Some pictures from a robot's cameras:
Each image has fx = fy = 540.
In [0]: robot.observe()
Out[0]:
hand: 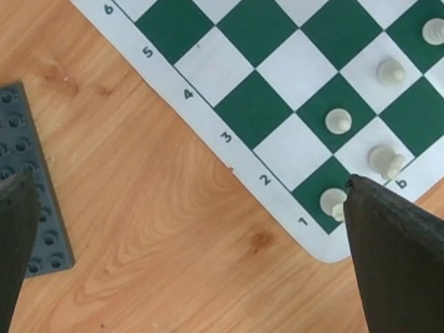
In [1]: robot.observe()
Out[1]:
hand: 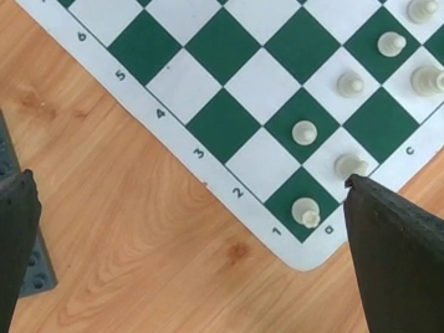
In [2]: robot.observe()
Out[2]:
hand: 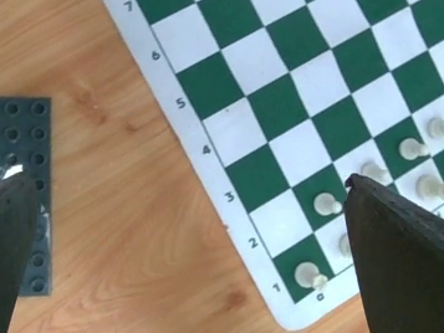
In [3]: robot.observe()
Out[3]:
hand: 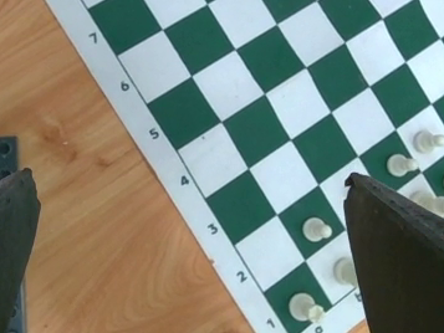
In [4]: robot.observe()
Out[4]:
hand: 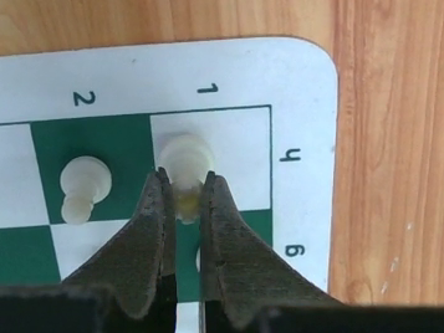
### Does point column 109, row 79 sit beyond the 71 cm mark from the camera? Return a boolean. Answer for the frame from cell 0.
False

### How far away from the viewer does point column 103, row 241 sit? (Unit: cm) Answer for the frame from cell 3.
It's roughly 34.4 cm from the lens.

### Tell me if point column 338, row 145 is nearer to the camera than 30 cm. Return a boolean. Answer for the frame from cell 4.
True

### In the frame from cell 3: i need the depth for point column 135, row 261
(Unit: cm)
Depth: 34.9 cm.

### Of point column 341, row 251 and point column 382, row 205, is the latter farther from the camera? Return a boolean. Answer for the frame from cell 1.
False

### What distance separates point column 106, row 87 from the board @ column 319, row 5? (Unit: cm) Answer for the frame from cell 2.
16.6 cm or so.

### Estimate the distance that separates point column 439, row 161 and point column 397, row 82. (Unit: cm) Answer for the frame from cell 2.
Straight line: 7.0 cm.

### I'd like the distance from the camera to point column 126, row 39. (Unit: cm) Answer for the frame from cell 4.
About 15.4 cm from the camera.

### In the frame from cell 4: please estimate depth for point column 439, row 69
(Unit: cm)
16.8 cm, roughly.

